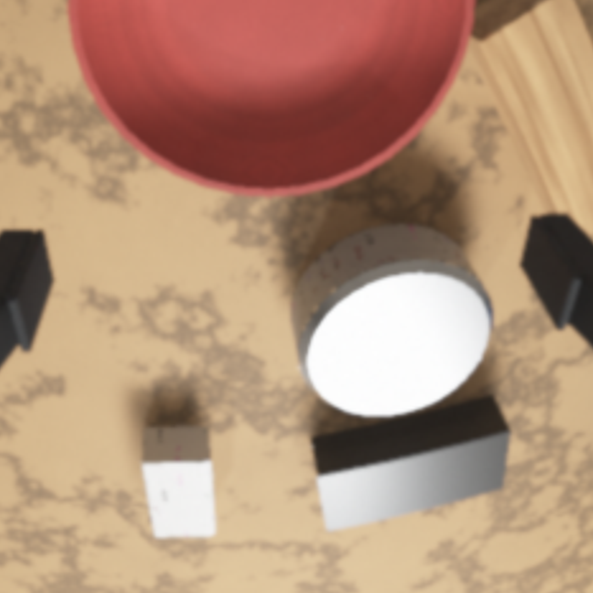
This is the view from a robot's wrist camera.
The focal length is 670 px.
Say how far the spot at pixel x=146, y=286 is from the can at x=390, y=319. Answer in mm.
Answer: About 104 millimetres.
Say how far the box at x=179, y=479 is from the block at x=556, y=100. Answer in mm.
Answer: About 245 millimetres.
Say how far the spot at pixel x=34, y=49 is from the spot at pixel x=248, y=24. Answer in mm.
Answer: About 78 millimetres.
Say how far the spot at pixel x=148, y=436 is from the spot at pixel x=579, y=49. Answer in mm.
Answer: About 263 millimetres.
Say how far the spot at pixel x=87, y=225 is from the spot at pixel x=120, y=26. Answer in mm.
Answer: About 88 millimetres.
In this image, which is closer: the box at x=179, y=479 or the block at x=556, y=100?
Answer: The block.
